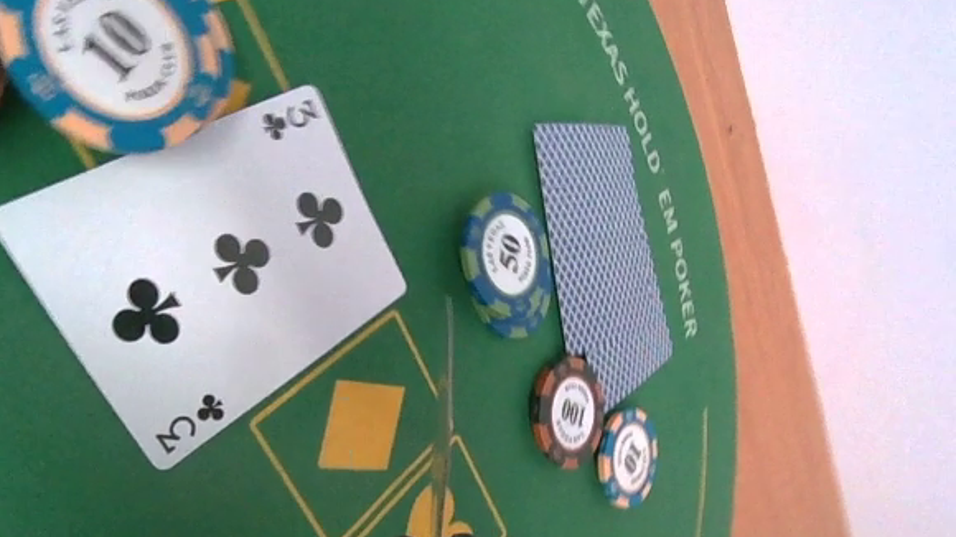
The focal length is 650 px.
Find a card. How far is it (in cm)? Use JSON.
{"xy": [200, 269], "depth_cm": 14.8}
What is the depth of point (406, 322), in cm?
19.0
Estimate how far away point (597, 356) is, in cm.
25.2
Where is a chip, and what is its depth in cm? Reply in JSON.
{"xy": [628, 455], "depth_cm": 26.0}
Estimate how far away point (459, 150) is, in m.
0.21
